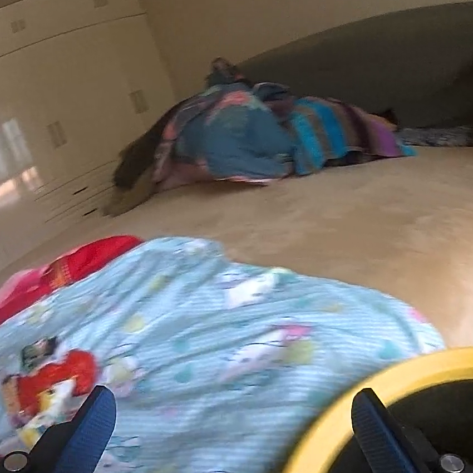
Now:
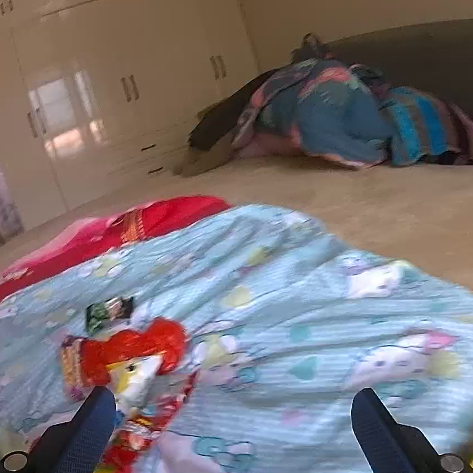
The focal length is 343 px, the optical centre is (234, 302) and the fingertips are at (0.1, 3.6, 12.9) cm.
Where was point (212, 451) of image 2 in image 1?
[110, 446]
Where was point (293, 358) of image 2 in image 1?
[177, 367]
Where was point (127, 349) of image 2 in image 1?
[51, 378]
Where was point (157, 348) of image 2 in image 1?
[72, 374]
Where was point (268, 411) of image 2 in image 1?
[150, 410]
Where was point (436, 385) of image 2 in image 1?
[287, 371]
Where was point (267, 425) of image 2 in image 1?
[151, 422]
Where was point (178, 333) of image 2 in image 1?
[89, 360]
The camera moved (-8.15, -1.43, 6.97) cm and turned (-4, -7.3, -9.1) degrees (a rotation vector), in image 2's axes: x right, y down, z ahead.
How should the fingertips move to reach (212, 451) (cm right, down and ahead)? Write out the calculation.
Match in image 1: (110, 446)
Lens distortion: too large to triangulate
Depth ≈ 24.2 cm
Right of the camera ≈ -1.7 cm
Down from the camera ≈ 11.3 cm
Offset = (right, down, depth) - fingertips = (-1.7, 11.3, 24.2) - (0.1, 3.6, 12.9) = (-1.8, 7.7, 11.3) cm
If I closed now, would that point be between the fingertips? no
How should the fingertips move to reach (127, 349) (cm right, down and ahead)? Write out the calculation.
Match in image 1: (51, 378)
Lens distortion: too large to triangulate
Depth ≈ 35.4 cm
Right of the camera ≈ -11.5 cm
Down from the camera ≈ 5.0 cm
Offset = (right, down, depth) - fingertips = (-11.5, 5.0, 35.4) - (0.1, 3.6, 12.9) = (-11.6, 1.4, 22.5) cm
If I closed now, would that point be between the fingertips? no
